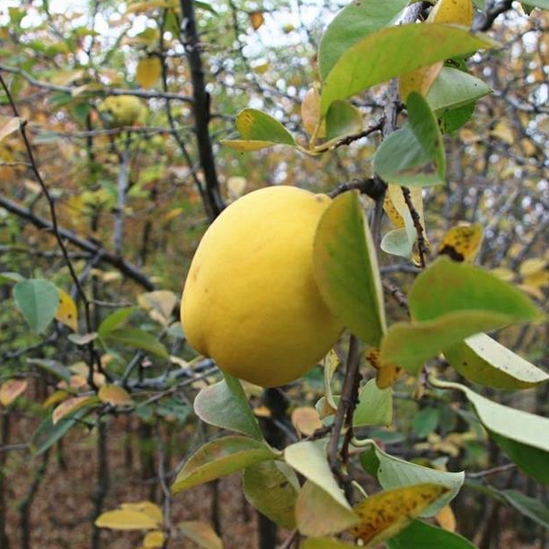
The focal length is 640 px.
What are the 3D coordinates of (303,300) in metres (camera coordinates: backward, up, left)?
(-0.39, -0.02, -0.02)

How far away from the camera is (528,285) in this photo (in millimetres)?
2302

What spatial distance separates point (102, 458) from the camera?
305cm

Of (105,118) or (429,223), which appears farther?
(429,223)

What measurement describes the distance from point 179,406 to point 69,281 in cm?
162

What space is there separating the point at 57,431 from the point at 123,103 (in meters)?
1.39

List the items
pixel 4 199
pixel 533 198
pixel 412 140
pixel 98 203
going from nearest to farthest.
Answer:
pixel 412 140, pixel 4 199, pixel 98 203, pixel 533 198

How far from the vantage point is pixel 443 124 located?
1.71 feet

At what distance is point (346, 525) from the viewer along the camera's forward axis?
293mm

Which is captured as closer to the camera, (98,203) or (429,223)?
(98,203)

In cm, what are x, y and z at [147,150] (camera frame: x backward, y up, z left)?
(-318, 61, 62)

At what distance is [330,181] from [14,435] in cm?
381

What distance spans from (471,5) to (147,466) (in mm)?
5465

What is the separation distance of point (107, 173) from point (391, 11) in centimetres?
280

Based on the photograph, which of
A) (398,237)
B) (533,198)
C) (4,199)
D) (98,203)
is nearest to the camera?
(398,237)

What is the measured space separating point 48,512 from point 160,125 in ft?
12.0

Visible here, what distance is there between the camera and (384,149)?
0.37 metres

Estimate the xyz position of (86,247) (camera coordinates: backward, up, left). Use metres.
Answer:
(-1.89, 0.08, 0.55)

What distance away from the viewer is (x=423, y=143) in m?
0.36

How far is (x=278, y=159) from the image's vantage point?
176 inches

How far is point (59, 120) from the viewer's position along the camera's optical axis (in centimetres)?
332

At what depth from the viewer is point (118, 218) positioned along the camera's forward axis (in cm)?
240

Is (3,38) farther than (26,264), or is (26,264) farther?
(26,264)
